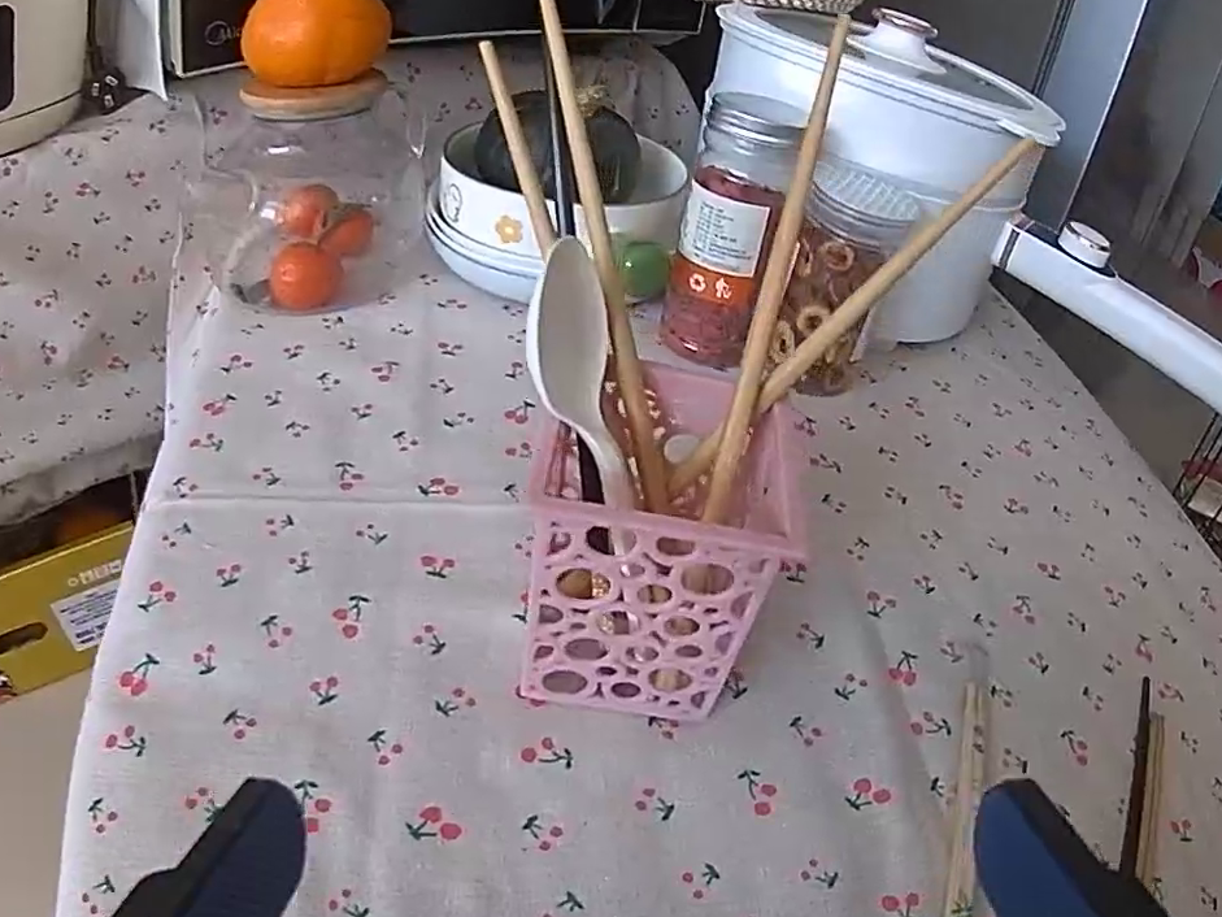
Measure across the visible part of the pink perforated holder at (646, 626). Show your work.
Physical size ≈ 7.0 cm
Edge pixels: (531, 555), (783, 565)
Size in the image = √((783 − 531)² + (565 − 555)²) = 252 px
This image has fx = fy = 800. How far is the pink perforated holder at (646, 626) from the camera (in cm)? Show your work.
Distance = focal length × physical size / size in the image = 800 × 7.0 / 252 = 22.2 cm
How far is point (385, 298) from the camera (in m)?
0.430
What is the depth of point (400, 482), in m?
0.336
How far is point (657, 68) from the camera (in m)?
0.651
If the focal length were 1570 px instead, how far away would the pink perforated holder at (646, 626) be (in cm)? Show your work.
Distance = focal length × physical size / size in the image = 1570 × 7.0 / 252 = 43.6 cm
